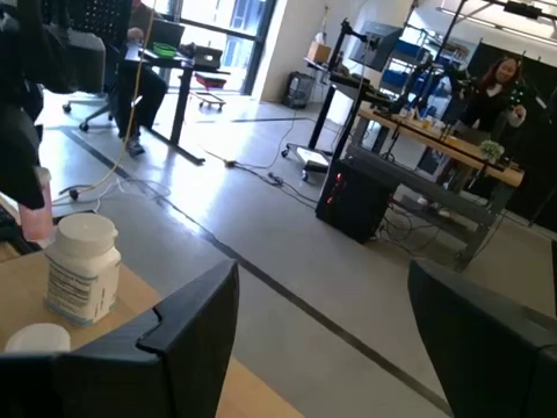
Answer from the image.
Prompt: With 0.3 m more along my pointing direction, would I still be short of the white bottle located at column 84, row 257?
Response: no

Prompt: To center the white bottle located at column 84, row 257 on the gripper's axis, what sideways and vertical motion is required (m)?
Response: left: 0.169 m, then down: 0.077 m

